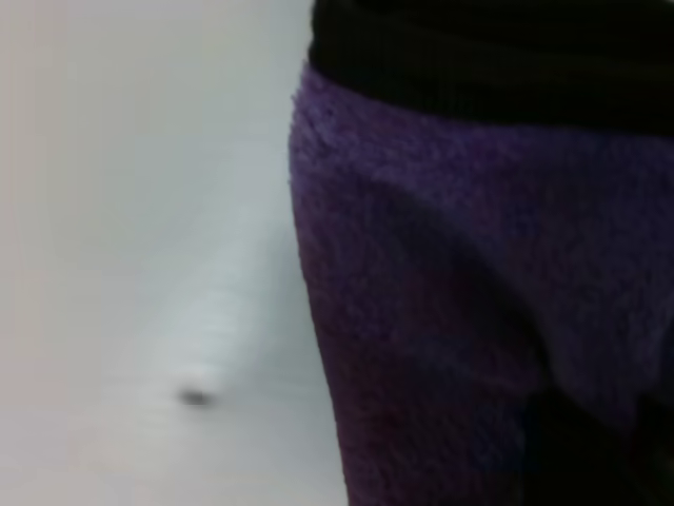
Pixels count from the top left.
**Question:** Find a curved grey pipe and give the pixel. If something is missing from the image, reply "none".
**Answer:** none

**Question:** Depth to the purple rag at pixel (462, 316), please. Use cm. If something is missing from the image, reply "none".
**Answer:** Close to 12.1 centimetres.

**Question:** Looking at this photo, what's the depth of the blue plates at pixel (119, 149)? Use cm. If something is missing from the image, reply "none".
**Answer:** none

